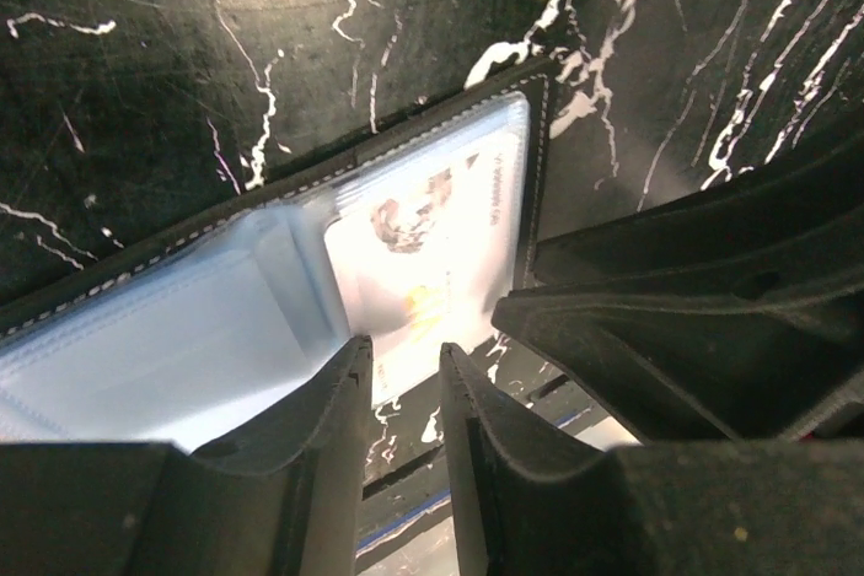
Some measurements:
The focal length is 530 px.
(1) Which sits closer to the frame's right border: the pale credit card at (434, 251) or the sleeves at (182, 343)? Answer in JSON.
Solution: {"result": "the pale credit card"}
(2) Which of the pale credit card at (434, 251) or the sleeves at (182, 343) could be slid left, as the camera sees it, without getting any closer to the other? Answer in JSON.
Solution: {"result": "the sleeves"}
